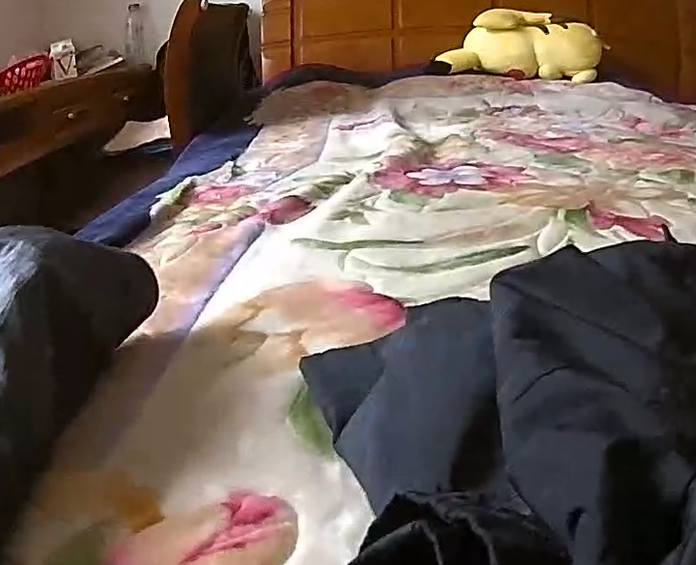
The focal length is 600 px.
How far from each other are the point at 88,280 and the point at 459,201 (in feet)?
1.371

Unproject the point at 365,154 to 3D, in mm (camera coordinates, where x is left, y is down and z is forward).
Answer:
(-23, -219, 1004)

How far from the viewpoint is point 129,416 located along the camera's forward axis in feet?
1.073

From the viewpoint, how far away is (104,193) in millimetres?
1330

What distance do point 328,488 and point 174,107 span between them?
117.4 cm

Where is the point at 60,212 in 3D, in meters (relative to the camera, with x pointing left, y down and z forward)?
(0.680, -0.200, 1.300)

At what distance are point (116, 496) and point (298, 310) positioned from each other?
0.654ft

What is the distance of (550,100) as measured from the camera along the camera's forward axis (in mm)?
1440

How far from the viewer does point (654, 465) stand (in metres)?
0.114

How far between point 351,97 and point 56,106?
2.638 feet

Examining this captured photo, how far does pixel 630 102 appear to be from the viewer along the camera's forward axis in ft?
4.775

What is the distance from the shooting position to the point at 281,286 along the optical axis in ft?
1.550

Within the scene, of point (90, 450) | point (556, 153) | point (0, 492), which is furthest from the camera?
point (556, 153)

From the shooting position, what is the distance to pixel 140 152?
1547mm

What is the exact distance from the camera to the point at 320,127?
1.295 meters

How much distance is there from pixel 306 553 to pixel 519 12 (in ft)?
5.755

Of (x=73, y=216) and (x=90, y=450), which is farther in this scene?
(x=73, y=216)

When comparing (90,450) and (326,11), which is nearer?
(90,450)

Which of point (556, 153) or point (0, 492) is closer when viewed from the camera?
point (0, 492)

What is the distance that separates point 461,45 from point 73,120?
117.5cm

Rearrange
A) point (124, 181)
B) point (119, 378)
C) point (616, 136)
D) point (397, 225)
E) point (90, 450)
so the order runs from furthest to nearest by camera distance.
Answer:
1. point (124, 181)
2. point (616, 136)
3. point (397, 225)
4. point (119, 378)
5. point (90, 450)

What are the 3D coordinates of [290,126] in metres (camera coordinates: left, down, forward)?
(0.142, -0.362, 1.346)

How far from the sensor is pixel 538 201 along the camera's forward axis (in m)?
0.636
